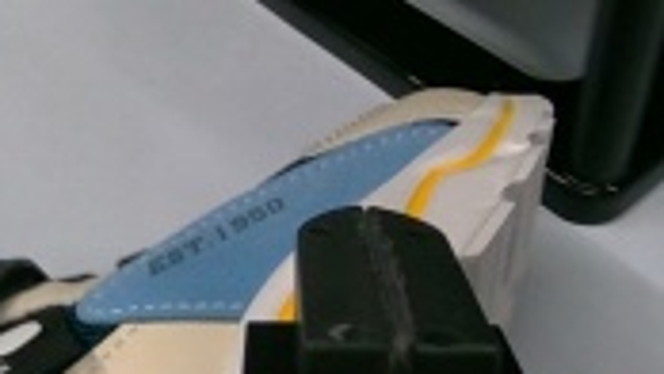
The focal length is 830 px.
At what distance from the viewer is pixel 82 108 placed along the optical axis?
288 millimetres

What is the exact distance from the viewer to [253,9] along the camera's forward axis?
31.7cm

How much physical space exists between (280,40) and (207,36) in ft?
0.091

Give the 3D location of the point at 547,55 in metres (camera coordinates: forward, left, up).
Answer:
(0.286, -0.072, 0.044)

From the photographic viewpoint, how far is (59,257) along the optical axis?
0.806 ft

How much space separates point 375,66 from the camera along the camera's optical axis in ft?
0.918

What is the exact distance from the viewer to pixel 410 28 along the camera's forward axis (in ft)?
0.937

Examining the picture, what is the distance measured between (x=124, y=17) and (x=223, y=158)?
0.298ft

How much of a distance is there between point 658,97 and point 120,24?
0.193 meters

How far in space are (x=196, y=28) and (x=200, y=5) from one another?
1.4cm

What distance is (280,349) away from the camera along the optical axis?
0.090 m

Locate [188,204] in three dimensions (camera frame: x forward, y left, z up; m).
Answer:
(0.256, 0.045, -0.005)

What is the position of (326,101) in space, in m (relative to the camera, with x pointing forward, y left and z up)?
(0.281, 0.002, 0.029)

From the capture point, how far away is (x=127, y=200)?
0.259 metres

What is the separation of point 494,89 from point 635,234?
0.061 m

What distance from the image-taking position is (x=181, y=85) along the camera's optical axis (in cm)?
29.2

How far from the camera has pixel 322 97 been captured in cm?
28.2

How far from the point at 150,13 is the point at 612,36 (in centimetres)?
18.4
